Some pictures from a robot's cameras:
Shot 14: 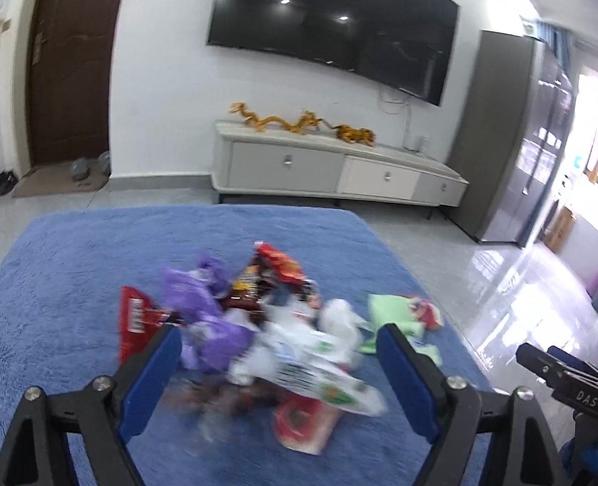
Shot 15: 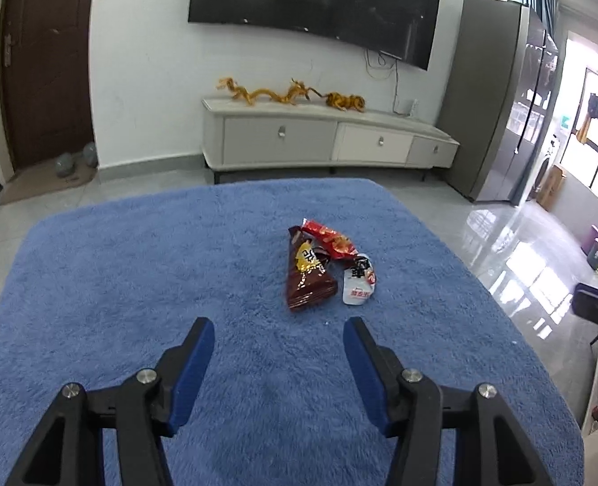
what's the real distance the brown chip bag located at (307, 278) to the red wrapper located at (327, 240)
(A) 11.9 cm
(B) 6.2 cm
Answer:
B
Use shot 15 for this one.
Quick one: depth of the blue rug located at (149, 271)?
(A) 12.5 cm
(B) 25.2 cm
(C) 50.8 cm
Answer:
B
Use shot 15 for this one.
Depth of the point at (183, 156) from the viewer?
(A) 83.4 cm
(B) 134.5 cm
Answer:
B
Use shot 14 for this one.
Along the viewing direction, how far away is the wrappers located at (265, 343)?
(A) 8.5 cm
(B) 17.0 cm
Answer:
B
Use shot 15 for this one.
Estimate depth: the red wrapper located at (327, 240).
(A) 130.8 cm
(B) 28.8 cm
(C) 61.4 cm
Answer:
B
